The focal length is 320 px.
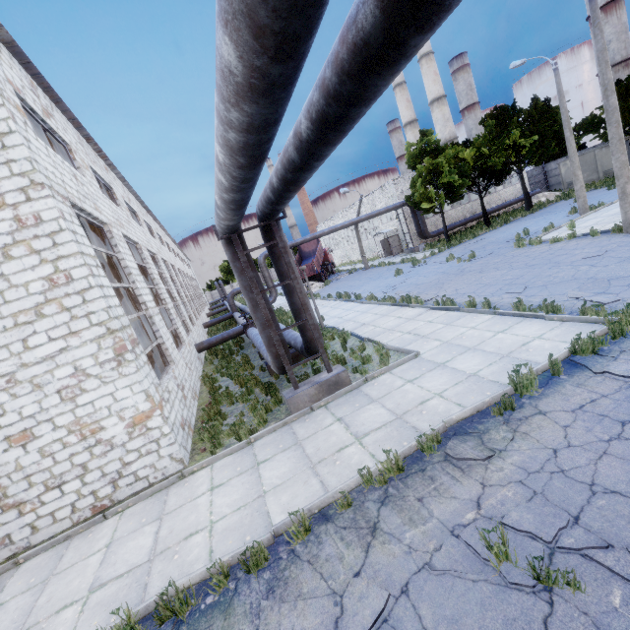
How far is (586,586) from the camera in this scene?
9.59 ft

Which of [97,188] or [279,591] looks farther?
[97,188]

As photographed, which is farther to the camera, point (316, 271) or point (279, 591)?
point (316, 271)

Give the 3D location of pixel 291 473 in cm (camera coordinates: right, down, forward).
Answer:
(-44, 303, 600)

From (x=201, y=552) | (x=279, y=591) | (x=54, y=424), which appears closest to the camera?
(x=279, y=591)

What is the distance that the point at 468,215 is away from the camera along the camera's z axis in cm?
3662

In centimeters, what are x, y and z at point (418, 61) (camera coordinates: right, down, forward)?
(1555, -3795, 4716)

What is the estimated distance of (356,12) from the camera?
223 cm

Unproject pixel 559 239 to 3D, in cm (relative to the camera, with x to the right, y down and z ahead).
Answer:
(1176, -362, 1515)

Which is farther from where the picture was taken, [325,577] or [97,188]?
[97,188]

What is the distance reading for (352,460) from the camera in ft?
18.9

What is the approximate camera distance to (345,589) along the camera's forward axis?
367 centimetres

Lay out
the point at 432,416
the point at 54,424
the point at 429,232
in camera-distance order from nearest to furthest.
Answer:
1. the point at 432,416
2. the point at 54,424
3. the point at 429,232

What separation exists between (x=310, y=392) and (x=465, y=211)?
119 ft

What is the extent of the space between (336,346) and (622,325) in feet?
27.1

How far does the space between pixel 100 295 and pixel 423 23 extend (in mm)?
7405

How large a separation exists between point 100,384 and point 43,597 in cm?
363

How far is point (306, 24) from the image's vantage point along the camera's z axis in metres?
1.62

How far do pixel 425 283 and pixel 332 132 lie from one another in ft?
50.1

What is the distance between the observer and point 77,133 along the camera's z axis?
11641mm

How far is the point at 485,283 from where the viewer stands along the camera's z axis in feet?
43.7

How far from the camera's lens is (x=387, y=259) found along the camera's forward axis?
36562 mm

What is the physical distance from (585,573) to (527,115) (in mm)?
36095
